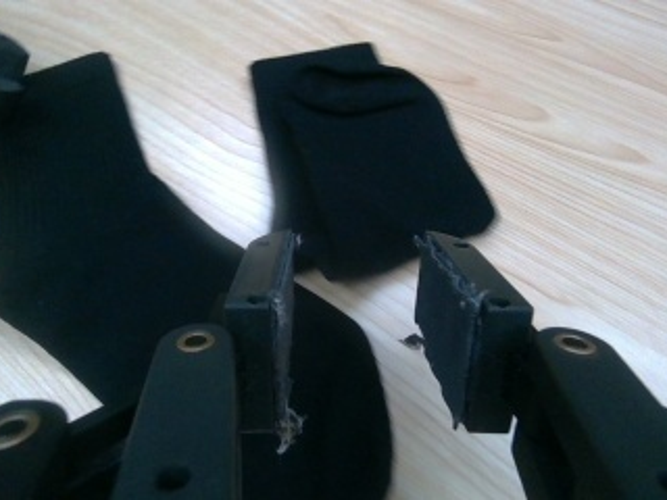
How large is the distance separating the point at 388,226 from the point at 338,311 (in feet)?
0.14

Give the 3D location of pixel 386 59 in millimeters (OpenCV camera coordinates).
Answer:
(30, -109, 260)

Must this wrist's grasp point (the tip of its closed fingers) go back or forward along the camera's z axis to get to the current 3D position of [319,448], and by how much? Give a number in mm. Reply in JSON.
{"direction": "forward", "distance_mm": 45}

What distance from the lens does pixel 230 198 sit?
0.21 meters

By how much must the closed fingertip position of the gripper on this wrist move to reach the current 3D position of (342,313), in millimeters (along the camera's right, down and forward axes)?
(0, 19, 70)

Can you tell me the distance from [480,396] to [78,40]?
0.29m

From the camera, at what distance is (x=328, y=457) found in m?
0.16

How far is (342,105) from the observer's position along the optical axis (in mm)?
229

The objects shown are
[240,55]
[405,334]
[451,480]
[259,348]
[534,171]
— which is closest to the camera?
[259,348]

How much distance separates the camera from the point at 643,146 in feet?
0.77

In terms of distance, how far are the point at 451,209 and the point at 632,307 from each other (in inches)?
3.28

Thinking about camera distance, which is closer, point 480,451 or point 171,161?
point 480,451

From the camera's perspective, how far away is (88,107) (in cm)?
23.1

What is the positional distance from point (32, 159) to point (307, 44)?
161 mm

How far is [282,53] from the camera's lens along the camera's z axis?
260 mm

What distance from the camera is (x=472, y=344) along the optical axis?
0.08 metres

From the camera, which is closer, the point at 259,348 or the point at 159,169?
the point at 259,348

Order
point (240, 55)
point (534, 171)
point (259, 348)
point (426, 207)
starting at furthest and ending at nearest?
point (240, 55), point (534, 171), point (426, 207), point (259, 348)

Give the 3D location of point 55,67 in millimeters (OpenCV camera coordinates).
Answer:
(-153, -101, 241)

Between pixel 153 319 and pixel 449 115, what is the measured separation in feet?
0.58

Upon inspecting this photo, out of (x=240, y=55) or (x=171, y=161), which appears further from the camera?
(x=240, y=55)

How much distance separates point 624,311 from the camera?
0.19 metres

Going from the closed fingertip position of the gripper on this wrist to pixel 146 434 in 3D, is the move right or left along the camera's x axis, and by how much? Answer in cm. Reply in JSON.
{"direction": "left", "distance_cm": 2.5}

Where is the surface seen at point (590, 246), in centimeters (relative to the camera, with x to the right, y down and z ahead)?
(11.3, -0.1, 20.5)

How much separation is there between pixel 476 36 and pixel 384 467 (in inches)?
9.55

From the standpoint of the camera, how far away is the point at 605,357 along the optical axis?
6.8 centimetres

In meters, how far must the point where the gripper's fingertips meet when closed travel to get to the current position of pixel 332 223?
0.09
